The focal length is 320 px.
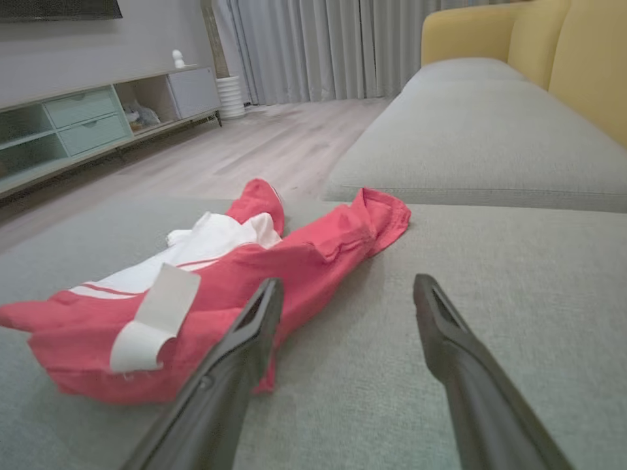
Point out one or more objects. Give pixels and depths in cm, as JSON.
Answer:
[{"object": "TV cabinet", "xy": [56, 131], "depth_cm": 183.4}]

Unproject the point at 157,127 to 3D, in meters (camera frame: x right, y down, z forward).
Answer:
(-1.101, -0.758, 2.453)

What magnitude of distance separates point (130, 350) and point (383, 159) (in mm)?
522

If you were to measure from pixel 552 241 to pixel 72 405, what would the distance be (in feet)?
1.230

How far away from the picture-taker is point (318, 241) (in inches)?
9.30

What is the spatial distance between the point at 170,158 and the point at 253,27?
2.090 metres

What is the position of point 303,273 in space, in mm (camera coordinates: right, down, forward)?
(-6, 24, 203)

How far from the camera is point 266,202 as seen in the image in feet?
1.080

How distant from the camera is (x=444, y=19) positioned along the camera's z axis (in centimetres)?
228.6

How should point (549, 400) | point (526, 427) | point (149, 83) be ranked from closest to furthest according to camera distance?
1. point (526, 427)
2. point (549, 400)
3. point (149, 83)

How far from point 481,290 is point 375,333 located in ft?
0.283

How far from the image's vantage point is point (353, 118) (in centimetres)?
268.7

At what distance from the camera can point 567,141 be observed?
0.540 m

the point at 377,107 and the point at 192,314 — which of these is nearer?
the point at 192,314

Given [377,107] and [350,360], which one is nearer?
[350,360]

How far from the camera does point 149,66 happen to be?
273.3 centimetres

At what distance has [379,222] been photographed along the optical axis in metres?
0.305

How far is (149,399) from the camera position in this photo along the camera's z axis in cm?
17.4
